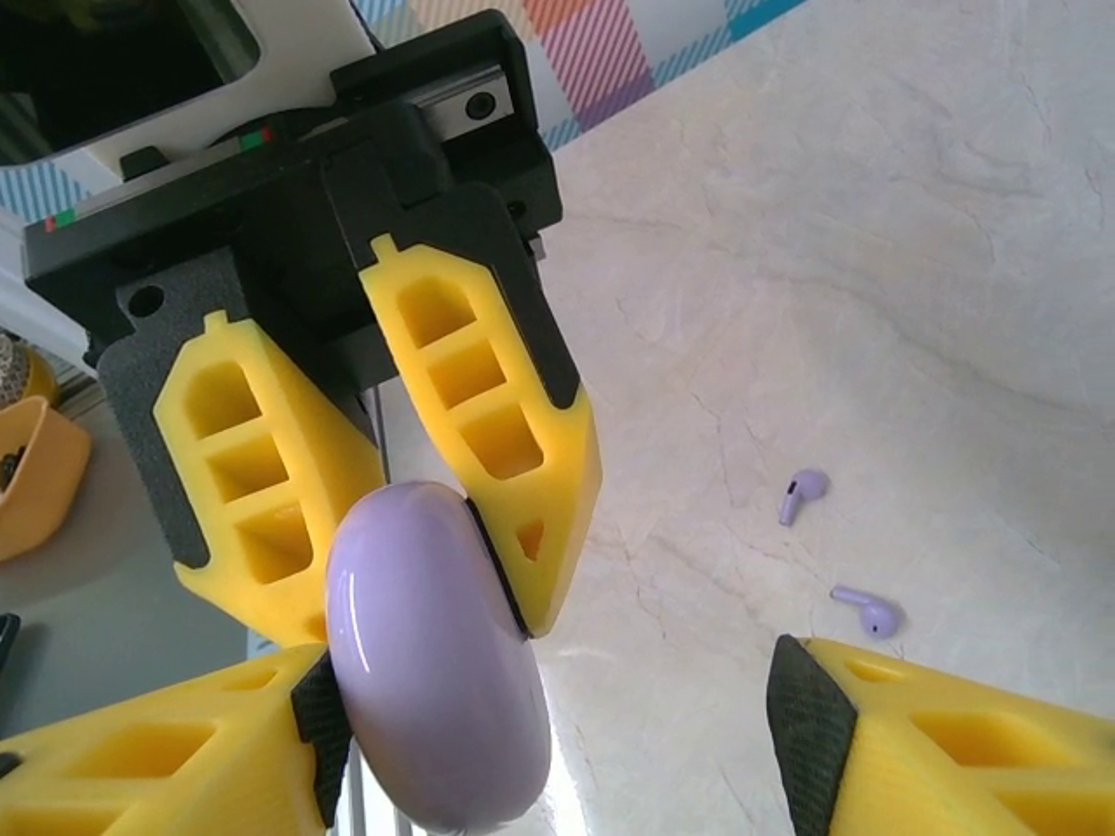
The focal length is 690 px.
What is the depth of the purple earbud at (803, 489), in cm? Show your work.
Actual span ~ 3.2 cm
Edge pixels: (779, 514), (821, 472)
Span in the image = sqrt((821 - 779)**2 + (514 - 472)**2) = 59 px
Depth = focal length * actual span / span in the image = 690 * 3.2 / 59 = 37.4 cm
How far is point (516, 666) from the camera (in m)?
0.09
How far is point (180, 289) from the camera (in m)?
0.11
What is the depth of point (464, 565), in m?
0.09
